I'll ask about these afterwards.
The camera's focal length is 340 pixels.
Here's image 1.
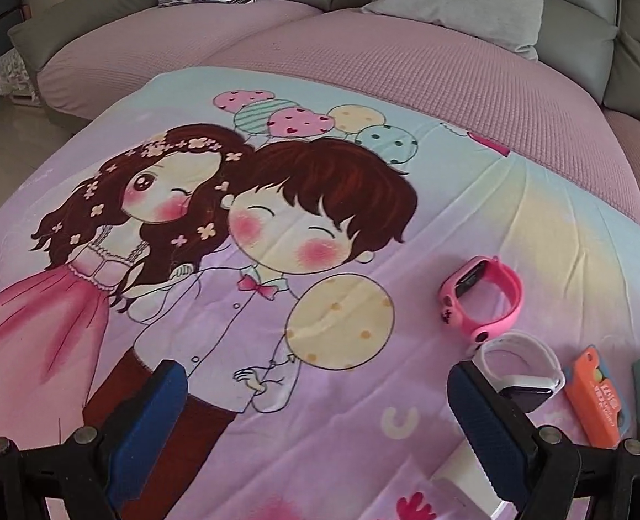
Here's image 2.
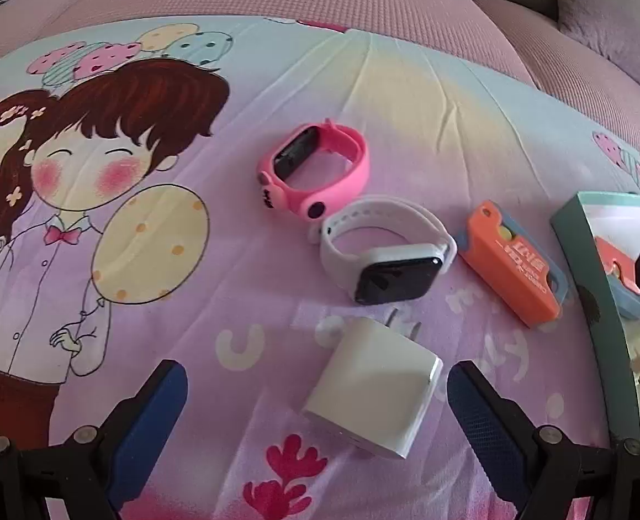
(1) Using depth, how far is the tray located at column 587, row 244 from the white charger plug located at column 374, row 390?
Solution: Around 159 millimetres
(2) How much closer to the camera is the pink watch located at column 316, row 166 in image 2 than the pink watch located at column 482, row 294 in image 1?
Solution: 31 millimetres
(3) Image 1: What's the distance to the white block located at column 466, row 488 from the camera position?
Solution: Around 123 millimetres
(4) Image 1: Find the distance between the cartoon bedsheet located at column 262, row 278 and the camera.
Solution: Around 217 millimetres
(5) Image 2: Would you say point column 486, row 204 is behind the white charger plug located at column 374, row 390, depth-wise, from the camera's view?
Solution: Yes
